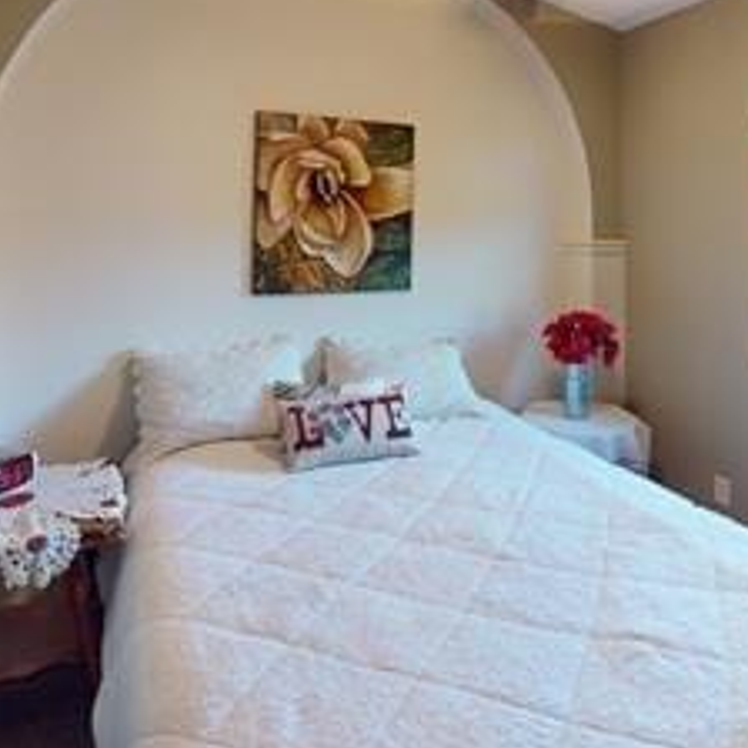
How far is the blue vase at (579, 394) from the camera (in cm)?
344.9
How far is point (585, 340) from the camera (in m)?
3.441
